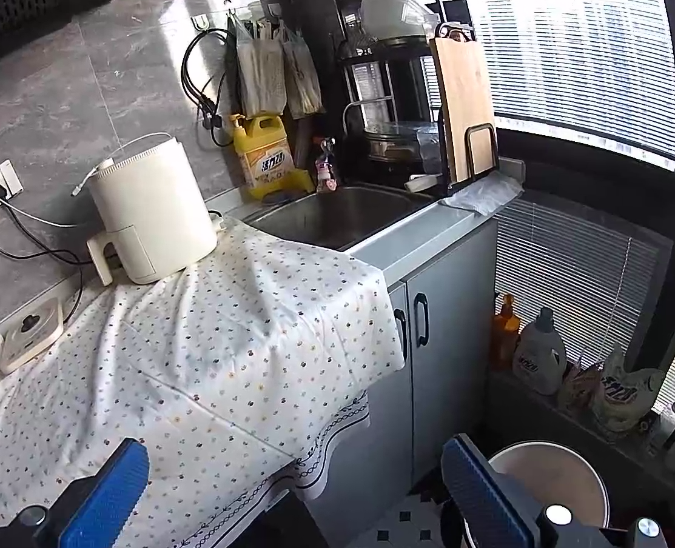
1. depth from camera for the spot at (457, 291)
76.7 cm
2. How long would a straight line from the spot at (26, 180) to the bin at (561, 477) be?
124.1 cm
3. Where in the image do you see the sink, and how far from the camera (in cm)?
(342, 214), 96.6 cm
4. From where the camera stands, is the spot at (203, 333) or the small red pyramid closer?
I can't find the small red pyramid in this picture.
5. Give me the range from the camera to the spot at (476, 106).
70.7 cm
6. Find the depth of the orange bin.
I can't spot any orange bin.
